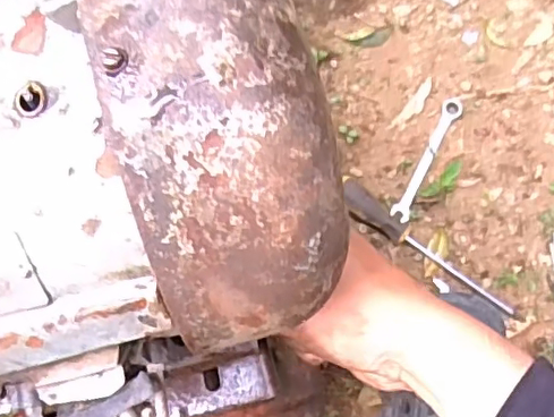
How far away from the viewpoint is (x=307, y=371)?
1.513 feet

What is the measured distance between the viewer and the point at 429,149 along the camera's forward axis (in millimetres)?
725

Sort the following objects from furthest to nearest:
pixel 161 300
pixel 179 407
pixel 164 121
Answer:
pixel 179 407
pixel 161 300
pixel 164 121

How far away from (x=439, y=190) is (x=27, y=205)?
56.7cm

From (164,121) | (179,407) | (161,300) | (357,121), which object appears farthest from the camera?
(357,121)

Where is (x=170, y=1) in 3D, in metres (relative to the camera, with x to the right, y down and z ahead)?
(-0.034, -0.065, 0.206)

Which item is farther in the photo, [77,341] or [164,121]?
[77,341]

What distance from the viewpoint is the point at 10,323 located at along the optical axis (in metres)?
0.215

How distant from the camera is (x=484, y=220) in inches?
28.03

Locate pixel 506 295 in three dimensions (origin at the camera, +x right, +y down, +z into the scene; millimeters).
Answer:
(244, 92, 694)

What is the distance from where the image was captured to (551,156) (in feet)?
2.376

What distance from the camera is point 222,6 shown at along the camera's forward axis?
20.7cm

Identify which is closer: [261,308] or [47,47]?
[47,47]

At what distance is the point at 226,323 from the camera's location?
236 millimetres

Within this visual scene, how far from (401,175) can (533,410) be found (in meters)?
0.447

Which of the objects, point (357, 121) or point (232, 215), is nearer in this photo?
point (232, 215)

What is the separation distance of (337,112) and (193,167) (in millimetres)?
544

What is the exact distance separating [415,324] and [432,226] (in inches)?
15.55

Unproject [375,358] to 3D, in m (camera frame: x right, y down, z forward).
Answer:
(0.052, 0.079, 0.341)

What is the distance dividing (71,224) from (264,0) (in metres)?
0.097

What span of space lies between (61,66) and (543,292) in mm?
608

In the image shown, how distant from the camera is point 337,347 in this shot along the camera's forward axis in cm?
33.9

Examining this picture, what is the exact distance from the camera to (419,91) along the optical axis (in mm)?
739
